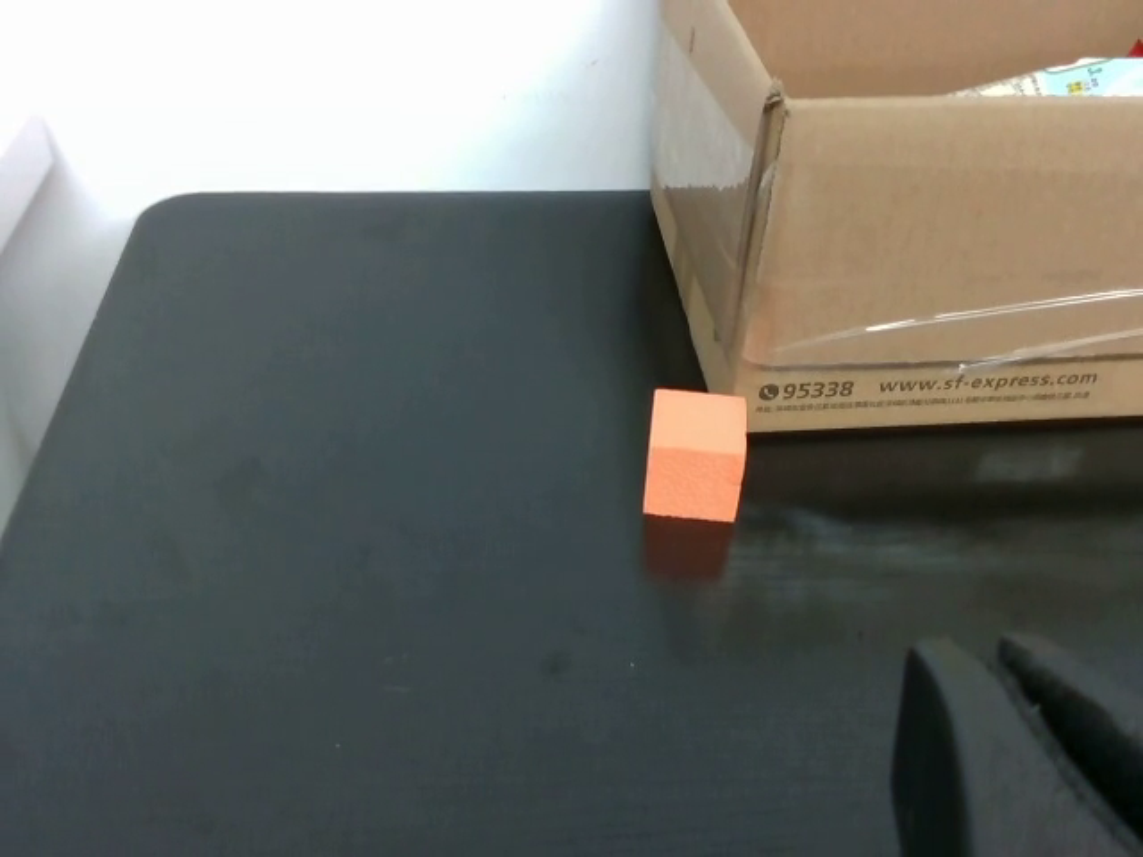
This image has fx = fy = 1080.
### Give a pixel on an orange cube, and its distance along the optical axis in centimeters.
(695, 456), 41.0 cm

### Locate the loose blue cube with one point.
Not in frame.

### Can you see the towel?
Nope.

